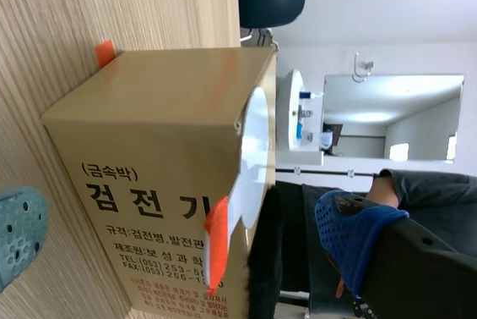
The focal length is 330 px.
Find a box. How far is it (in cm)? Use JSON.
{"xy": [145, 135], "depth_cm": 14.9}
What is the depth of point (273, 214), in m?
0.214
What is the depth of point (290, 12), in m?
1.026
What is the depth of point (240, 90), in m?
0.155
